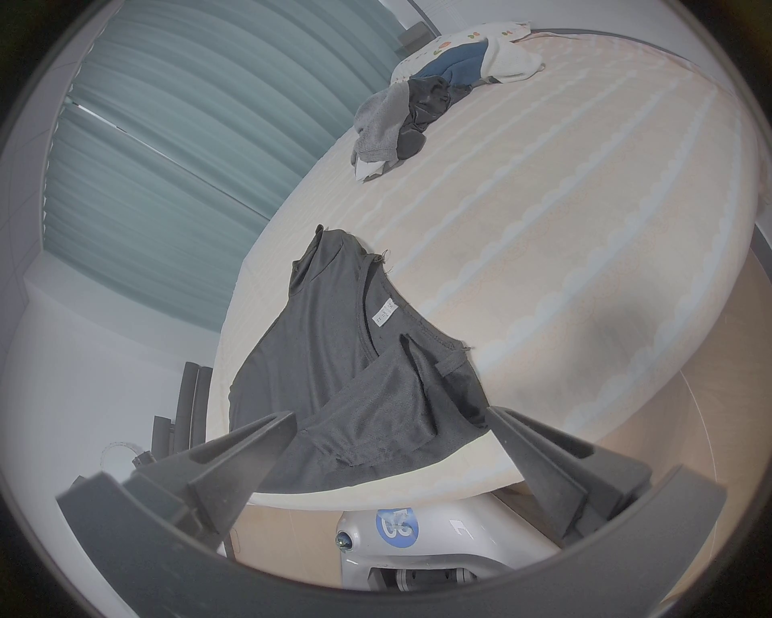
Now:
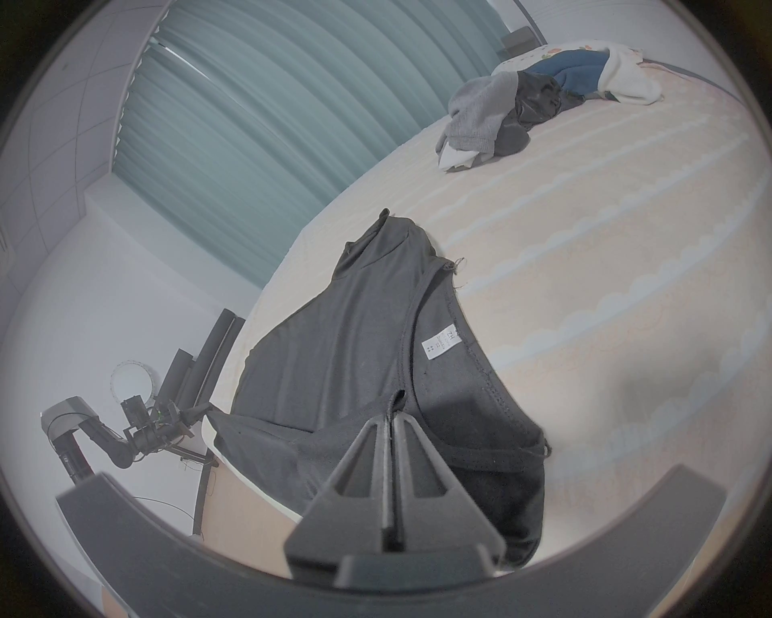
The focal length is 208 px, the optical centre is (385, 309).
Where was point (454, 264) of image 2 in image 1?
[381, 256]
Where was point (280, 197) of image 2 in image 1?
[214, 235]
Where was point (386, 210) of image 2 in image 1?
[320, 226]
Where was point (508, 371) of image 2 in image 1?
[432, 315]
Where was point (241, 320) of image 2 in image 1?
[207, 368]
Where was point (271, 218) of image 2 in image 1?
[209, 258]
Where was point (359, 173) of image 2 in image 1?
[286, 193]
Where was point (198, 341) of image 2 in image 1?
[171, 403]
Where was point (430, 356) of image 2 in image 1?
[380, 325]
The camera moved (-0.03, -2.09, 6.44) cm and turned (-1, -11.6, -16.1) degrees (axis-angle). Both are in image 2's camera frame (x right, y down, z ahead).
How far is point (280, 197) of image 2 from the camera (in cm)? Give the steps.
In image 1: (214, 235)
Lens distortion: too large to triangulate
Depth ≈ 159.4 cm
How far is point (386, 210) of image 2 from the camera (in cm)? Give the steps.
In image 1: (320, 226)
Lens distortion: small
With the camera's turn undone = (320, 226) rotated by (1, 11.6, 16.1) degrees = (388, 216)
Shift in y = 216 - 210 = 6 px, too small to triangulate
Depth ≈ 38.5 cm
